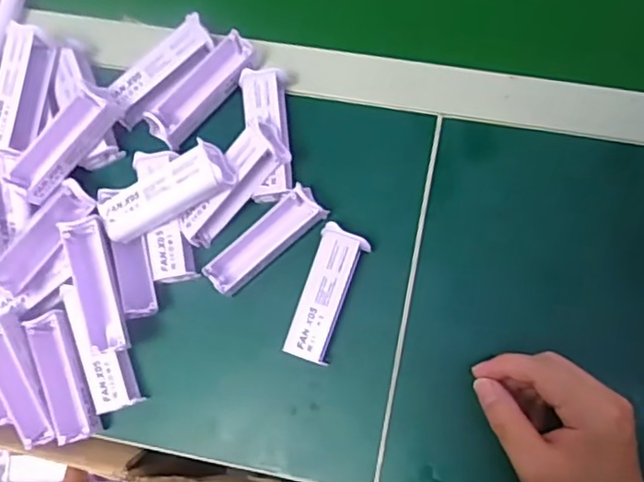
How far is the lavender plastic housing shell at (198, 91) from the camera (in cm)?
50.1
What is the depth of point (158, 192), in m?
0.450
